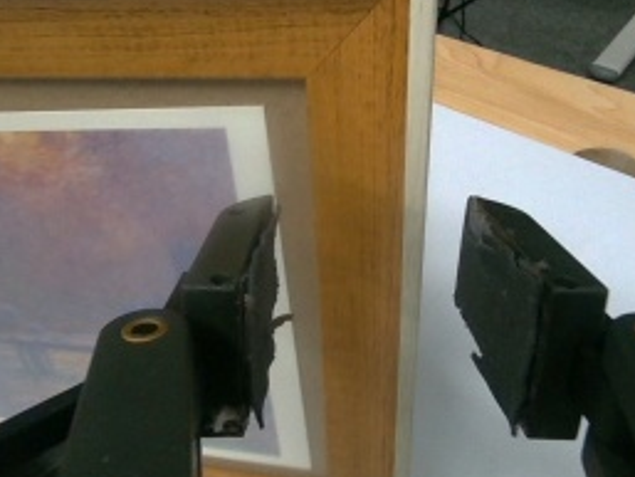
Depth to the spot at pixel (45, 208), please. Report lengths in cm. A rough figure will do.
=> 15
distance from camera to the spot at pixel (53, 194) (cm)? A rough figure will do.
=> 15
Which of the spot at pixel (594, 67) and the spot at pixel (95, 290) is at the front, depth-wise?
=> spot at pixel (95, 290)
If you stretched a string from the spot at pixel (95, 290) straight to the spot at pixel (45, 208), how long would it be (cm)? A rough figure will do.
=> 3
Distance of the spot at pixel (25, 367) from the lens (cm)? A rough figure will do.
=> 19
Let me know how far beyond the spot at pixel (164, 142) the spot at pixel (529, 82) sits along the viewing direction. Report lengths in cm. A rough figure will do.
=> 26
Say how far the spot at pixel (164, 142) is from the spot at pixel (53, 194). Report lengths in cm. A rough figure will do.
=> 5
